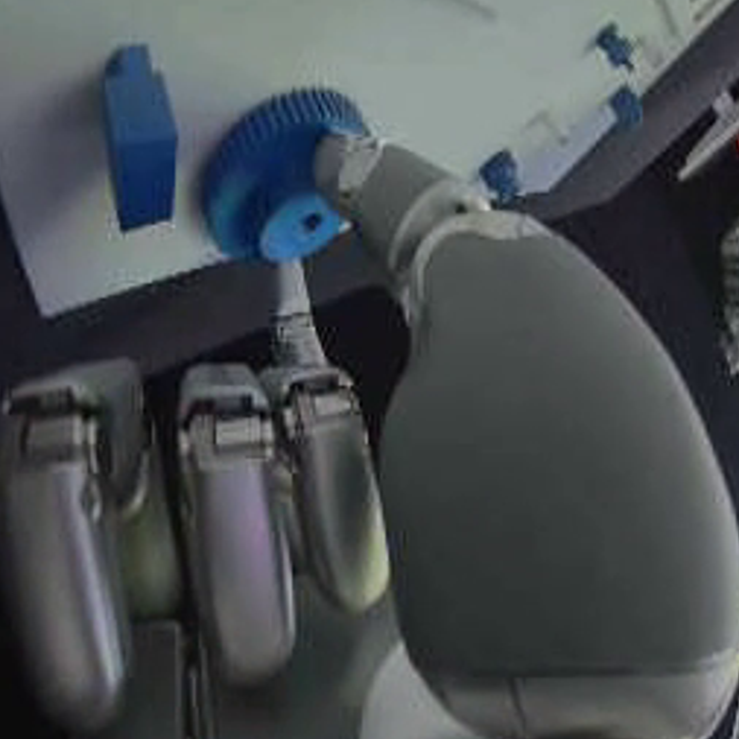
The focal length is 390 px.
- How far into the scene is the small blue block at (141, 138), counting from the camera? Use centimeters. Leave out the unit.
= 5.8
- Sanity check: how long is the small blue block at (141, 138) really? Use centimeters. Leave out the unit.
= 3.1
